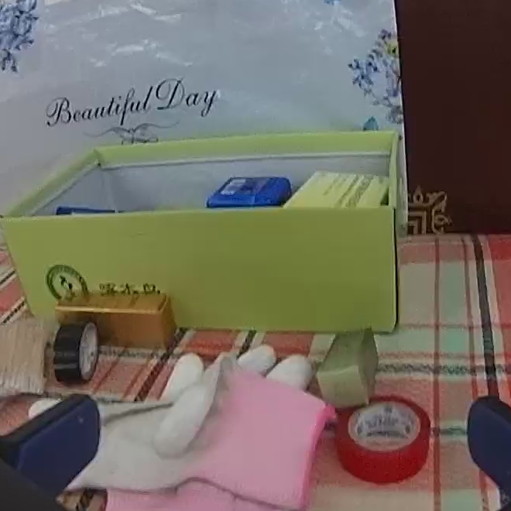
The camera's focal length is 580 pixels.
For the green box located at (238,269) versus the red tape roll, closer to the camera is the red tape roll.
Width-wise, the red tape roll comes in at 4.6 cm.
